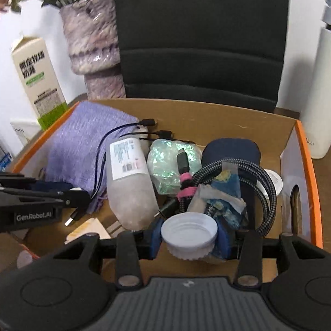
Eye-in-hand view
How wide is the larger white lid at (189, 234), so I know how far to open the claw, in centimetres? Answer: 3.2 cm
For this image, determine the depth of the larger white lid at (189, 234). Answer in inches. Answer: 4.5 in
